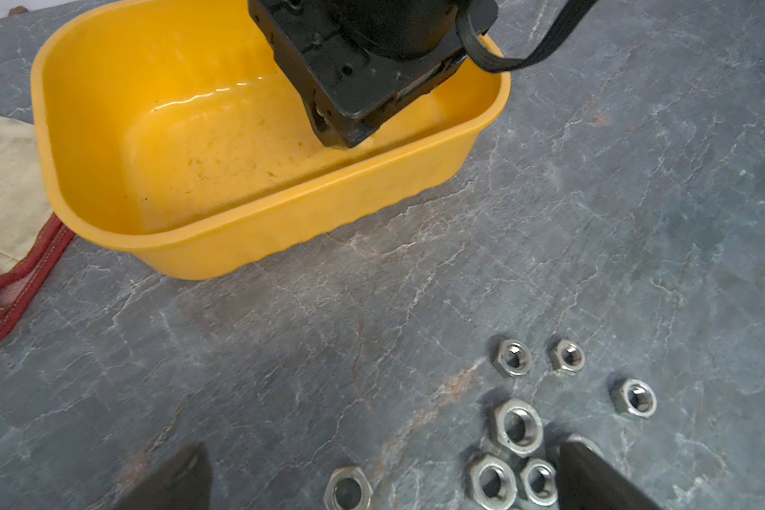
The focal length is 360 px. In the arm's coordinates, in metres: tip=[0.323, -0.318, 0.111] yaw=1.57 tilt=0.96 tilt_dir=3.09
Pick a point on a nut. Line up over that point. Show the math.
Nut: pixel (348, 491)
Spot straight below the gripper: (364, 461)
Offset right in the picture ~ -0.008 m
Offset up in the picture ~ -0.013 m
Picture right, in the arm's axes = (cos(yaw), sin(yaw)) = (cos(1.57), sin(1.57)) = (0.001, 1.000)
Picture up, in the arm's axes = (-sin(yaw), cos(yaw)) = (-1.000, 0.001)
Move = offset right * picture right + offset up * picture up = -0.008 * (0.001, 1.000) + (-0.013) * (-1.000, 0.001) = (0.013, -0.008) m
Goal = tip + move = (0.323, -0.318) + (0.013, -0.008) = (0.336, -0.326) m
Distance to move = sqrt(0.013**2 + (-0.008)**2) = 0.015 m
Lined up to begin with (within 0.02 m)? 0.015 < 0.02, so yes
